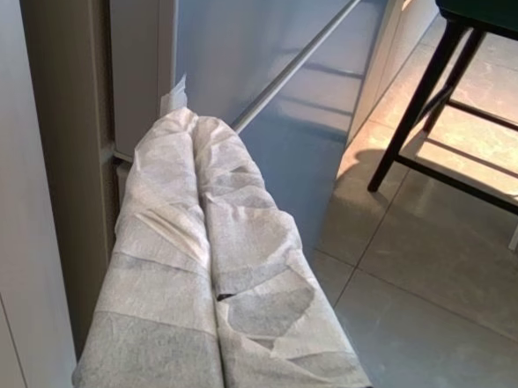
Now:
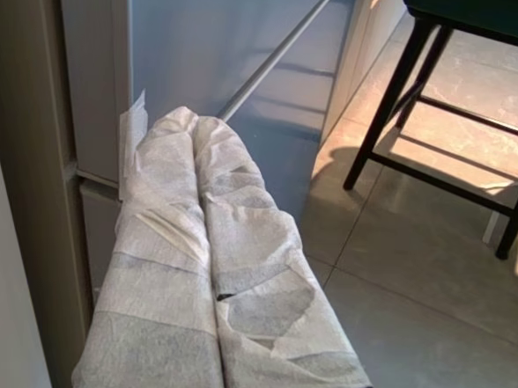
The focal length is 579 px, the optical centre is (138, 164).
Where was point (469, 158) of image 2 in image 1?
[497, 164]
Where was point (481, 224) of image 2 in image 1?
[508, 231]
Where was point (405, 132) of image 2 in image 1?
[433, 136]
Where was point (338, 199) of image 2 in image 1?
[362, 200]
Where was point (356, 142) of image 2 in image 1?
[382, 145]
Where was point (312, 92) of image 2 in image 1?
[339, 94]
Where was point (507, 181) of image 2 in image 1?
out of view
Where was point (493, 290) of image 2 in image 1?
out of view
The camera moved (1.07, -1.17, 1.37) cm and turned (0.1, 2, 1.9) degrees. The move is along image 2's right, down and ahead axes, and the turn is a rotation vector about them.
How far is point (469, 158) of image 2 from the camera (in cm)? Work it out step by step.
Same point in image 1: (497, 164)
Lens distortion: small
With the camera's turn undone = (497, 164) rotated by (-0.1, -2, -1.9) degrees = (469, 154)
Disparity in y = 154 - 158 = -4 px, too small to triangulate
Depth by eye ~ 155.7 cm
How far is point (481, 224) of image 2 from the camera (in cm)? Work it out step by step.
Same point in image 1: (508, 231)
Lens distortion: too large to triangulate
Depth by eye ~ 139.0 cm
